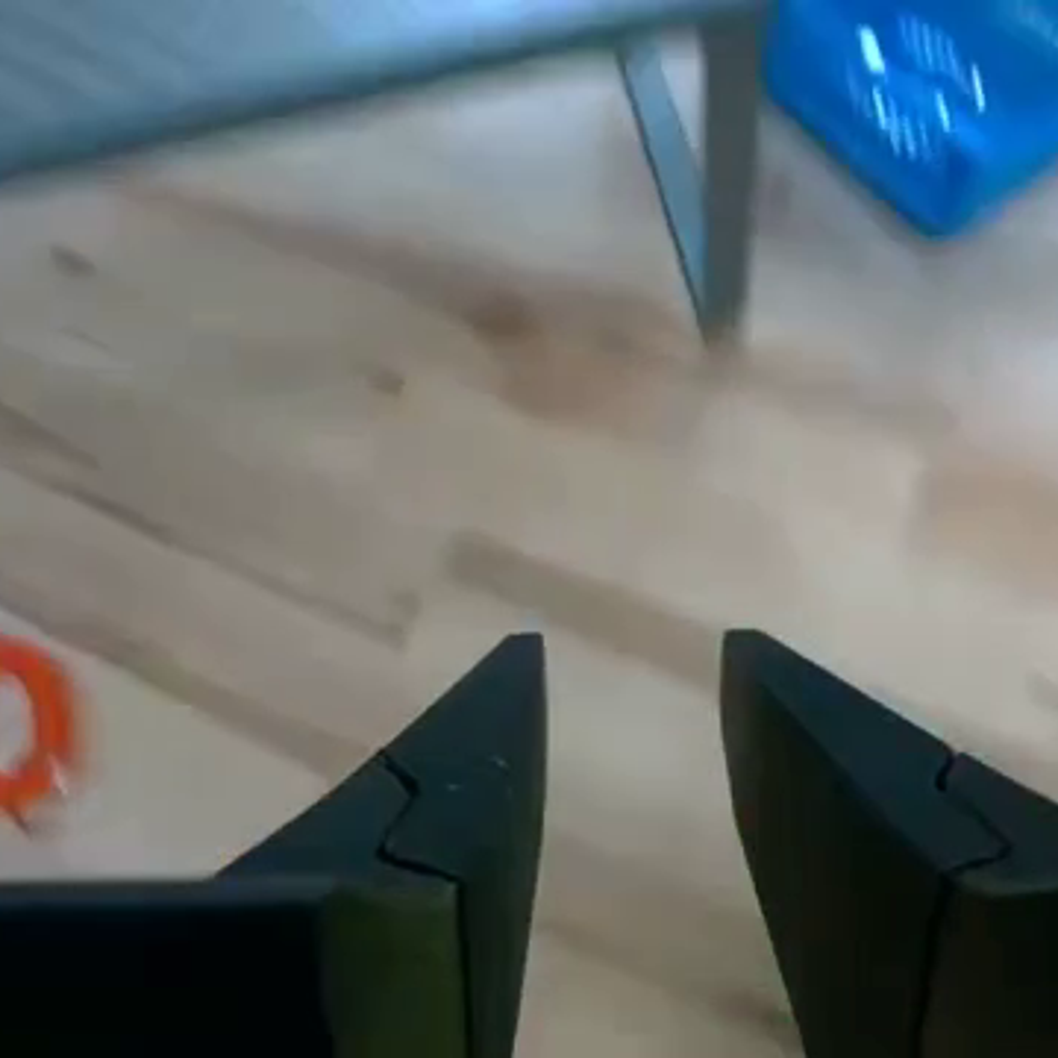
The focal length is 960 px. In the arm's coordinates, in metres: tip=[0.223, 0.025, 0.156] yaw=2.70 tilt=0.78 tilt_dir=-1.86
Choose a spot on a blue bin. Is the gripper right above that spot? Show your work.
Blue bin: at (950, 92)
Spot straight below the gripper: (697, 841)
Offset right in the image ≈ 0.094 m
Offset up in the image ≈ 0.227 m
Image right, in the arm's axes = (cos(yaw), sin(yaw)) = (cos(2.70), sin(2.70)) = (-0.904, 0.427)
Image up, in the arm's axes = (-sin(yaw), cos(yaw)) = (-0.427, -0.904)
Move = offset right · image right + offset up · image up = 0.094 · (-0.904, 0.427) + 0.227 · (-0.427, -0.904) = (-0.182, -0.165) m
New position = tip + move = (0.223, 0.025) + (-0.182, -0.165) = (0.041, -0.140) m
Distance to move = √((-0.182)² + (-0.165)²) = 0.246 m
Lined up (within 0.02 m)? 0.246 ≥ 0.02, so no
